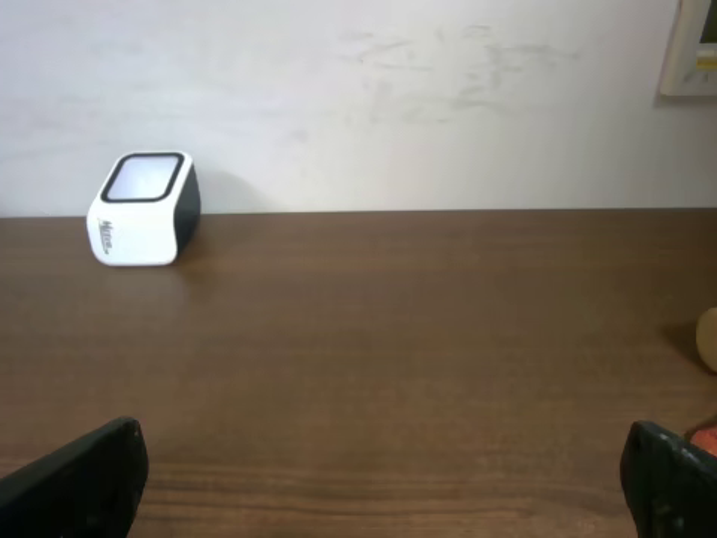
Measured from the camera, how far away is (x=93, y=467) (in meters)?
0.080

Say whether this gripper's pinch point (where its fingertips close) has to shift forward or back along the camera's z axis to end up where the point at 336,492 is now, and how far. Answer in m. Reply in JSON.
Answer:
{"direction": "forward", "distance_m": 0.182}

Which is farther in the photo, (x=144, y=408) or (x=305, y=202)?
(x=305, y=202)

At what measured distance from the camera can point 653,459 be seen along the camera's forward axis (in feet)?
0.269

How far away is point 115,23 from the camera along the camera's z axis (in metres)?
0.537

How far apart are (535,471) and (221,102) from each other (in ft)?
1.659

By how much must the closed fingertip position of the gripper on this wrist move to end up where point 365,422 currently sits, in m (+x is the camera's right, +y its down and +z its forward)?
(0.001, 0.067, 0.226)

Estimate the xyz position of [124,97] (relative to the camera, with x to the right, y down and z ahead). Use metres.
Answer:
(-0.273, -0.200, 0.576)

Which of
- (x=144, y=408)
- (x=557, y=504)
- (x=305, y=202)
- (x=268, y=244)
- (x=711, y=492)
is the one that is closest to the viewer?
(x=711, y=492)

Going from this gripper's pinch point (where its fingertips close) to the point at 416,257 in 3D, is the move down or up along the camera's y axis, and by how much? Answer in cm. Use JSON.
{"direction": "up", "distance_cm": 4.7}

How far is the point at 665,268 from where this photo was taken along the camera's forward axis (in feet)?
1.567

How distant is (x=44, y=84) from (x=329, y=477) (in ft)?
1.843

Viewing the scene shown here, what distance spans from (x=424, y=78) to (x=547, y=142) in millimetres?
171

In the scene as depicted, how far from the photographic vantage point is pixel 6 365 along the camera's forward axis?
0.390m

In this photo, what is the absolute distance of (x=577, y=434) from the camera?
11.93 inches

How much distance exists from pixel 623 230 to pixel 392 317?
1.071 ft

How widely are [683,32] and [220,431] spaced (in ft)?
1.989

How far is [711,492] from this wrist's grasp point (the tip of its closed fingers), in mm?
54

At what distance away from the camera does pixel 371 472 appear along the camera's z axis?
0.287 meters

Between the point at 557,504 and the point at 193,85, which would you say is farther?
the point at 193,85

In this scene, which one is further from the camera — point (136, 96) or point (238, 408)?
point (136, 96)

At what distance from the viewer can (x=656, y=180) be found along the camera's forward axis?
59.8cm

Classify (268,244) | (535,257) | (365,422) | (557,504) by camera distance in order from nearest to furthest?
(557,504)
(365,422)
(535,257)
(268,244)

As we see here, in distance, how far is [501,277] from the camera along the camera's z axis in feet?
1.562

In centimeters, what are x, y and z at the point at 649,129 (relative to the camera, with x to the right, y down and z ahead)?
(35.3, -17.0, 56.7)

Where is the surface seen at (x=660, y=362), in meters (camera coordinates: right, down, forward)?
(0.230, 0.071, 0.356)

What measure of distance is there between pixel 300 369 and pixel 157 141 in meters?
0.385
